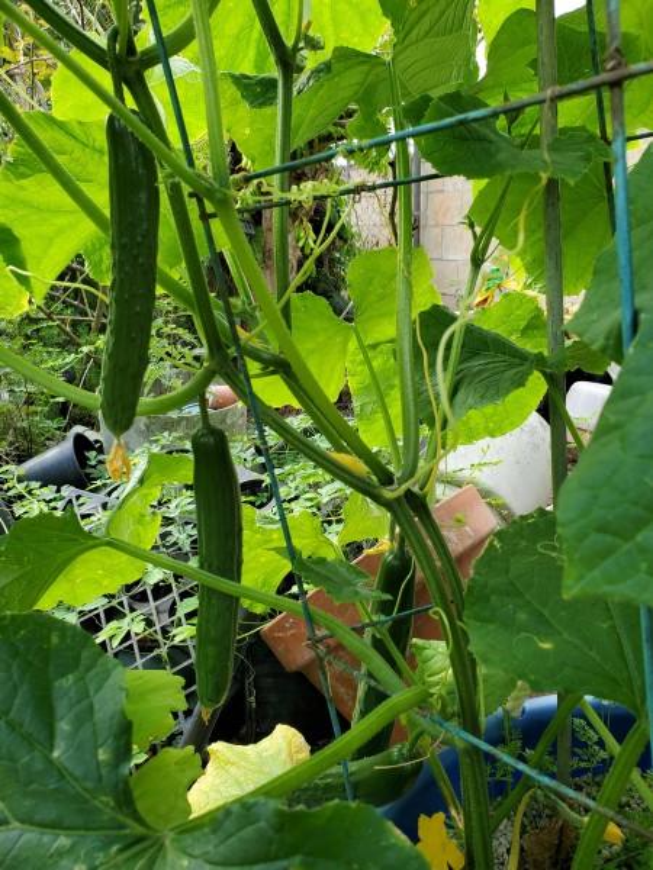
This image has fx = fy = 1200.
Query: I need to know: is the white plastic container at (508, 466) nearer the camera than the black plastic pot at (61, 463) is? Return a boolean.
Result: True
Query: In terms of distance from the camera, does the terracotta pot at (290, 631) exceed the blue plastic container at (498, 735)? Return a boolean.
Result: True
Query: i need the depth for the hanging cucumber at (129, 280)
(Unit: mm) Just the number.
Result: 740
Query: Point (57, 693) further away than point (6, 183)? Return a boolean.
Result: False
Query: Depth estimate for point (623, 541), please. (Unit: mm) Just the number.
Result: 551
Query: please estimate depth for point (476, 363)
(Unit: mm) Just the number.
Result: 836
